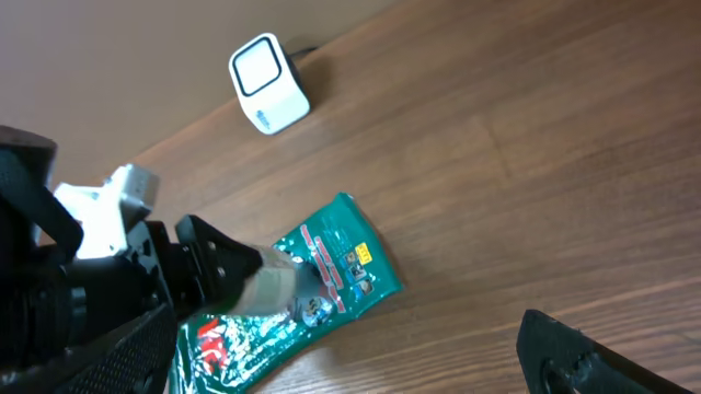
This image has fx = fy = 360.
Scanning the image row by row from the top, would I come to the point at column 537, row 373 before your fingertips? No.
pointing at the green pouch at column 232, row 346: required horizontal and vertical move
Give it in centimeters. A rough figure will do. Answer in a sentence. To face the green pouch at column 232, row 346 head-on, the hand should translate 12 centimeters to the left and 23 centimeters down.
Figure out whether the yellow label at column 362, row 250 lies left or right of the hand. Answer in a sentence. Measured against the claw, the yellow label at column 362, row 250 lies right.
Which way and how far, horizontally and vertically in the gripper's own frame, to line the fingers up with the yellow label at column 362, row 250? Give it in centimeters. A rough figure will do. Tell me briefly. Go 1 centimeter to the right and 13 centimeters down.
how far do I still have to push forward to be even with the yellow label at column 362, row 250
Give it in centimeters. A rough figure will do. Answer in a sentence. To be level with the yellow label at column 362, row 250, the gripper must still advance 23 centimeters.
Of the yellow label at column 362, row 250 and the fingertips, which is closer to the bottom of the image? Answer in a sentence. The fingertips are nearer the bottom of the image than the yellow label at column 362, row 250.
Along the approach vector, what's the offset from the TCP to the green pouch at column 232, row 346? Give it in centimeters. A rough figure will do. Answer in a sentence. The approach depth from the fingertips to the green pouch at column 232, row 346 is about 21 centimeters.
